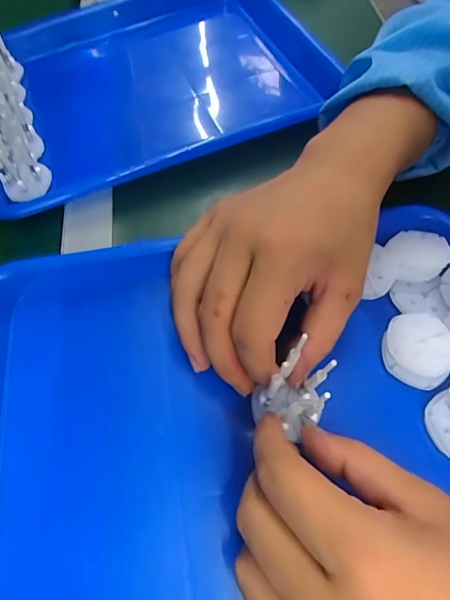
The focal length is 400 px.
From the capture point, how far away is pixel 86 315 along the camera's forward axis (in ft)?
0.888

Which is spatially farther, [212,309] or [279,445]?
[212,309]

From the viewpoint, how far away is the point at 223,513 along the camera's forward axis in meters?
0.250

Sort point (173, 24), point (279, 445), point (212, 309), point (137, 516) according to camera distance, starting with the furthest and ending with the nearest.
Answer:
point (173, 24)
point (137, 516)
point (212, 309)
point (279, 445)

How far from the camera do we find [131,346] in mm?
276

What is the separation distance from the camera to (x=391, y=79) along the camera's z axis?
0.259 meters

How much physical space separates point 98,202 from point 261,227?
0.162 m

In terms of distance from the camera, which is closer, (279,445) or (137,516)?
(279,445)

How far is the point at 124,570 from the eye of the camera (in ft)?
0.755

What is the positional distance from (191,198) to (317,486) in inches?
9.70

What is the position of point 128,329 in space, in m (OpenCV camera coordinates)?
(-0.068, 0.019, 0.276)

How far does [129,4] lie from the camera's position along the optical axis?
0.395 m

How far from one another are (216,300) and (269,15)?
0.376 m

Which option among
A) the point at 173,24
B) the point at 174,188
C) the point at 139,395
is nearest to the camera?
the point at 139,395

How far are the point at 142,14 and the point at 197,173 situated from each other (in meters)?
0.225

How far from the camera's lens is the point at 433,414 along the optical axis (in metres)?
0.250

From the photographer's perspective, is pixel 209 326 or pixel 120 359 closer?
pixel 209 326

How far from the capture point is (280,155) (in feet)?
1.153

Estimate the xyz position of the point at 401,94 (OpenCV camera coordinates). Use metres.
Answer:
(0.112, -0.133, 0.260)

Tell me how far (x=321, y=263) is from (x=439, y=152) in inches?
6.33

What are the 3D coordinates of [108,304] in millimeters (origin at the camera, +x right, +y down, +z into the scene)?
(-81, 2, 273)

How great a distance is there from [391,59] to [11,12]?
1536mm

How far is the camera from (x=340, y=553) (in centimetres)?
15.1
